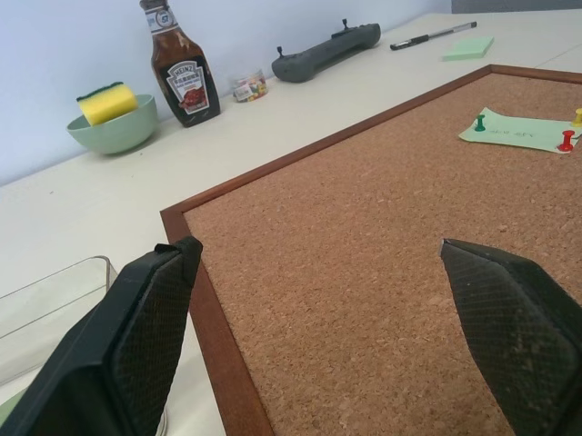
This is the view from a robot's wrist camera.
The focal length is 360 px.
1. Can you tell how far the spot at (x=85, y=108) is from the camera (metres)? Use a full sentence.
Along the camera's viewing axis, the spot at (x=85, y=108) is 0.469 metres out.
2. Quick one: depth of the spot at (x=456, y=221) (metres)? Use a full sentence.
The distance between the lens and the spot at (x=456, y=221) is 0.215 metres.
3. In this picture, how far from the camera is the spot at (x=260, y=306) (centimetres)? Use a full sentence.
Measured from the camera, the spot at (x=260, y=306) is 20.2 centimetres away.
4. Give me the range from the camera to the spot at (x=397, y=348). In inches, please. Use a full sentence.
The spot at (x=397, y=348) lies at roughly 6.3 inches from the camera.
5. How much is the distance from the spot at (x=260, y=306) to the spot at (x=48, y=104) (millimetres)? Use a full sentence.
The Euclidean distance from the spot at (x=260, y=306) to the spot at (x=48, y=104) measures 548 millimetres.
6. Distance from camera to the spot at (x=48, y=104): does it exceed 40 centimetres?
yes
